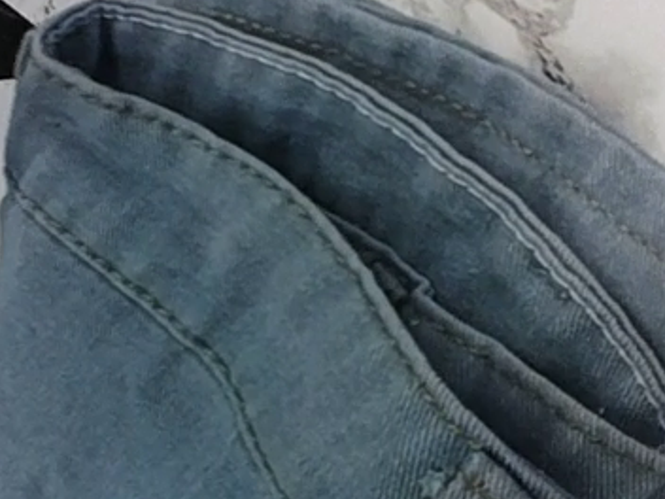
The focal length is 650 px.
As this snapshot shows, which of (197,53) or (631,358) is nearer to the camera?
(631,358)

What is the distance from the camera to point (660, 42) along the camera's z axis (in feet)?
0.426

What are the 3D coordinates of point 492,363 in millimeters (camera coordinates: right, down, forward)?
(29, 20, 115)

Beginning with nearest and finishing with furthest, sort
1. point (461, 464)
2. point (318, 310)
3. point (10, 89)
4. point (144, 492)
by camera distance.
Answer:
point (461, 464) < point (318, 310) < point (144, 492) < point (10, 89)

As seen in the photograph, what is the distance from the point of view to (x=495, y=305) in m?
0.122

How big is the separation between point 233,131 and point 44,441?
98mm

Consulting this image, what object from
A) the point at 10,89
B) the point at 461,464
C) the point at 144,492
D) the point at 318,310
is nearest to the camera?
the point at 461,464

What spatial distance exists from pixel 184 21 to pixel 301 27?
0.027 metres

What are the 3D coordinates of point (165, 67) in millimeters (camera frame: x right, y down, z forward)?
(-38, -43, 145)

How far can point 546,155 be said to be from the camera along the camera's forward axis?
127 millimetres

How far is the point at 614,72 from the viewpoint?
0.446ft

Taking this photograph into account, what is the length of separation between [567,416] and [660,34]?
0.289 feet

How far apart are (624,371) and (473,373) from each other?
0.091ft

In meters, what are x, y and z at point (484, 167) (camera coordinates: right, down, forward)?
(0.032, -0.018, 0.134)

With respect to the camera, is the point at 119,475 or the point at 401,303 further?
the point at 119,475

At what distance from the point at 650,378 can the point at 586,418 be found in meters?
0.014

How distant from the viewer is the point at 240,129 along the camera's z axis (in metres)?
0.144

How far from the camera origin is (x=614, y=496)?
0.312 ft

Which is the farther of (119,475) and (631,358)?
(119,475)

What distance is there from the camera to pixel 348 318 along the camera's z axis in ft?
0.383

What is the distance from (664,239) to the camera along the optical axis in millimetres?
108

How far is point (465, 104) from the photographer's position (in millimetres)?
135

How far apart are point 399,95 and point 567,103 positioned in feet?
0.118
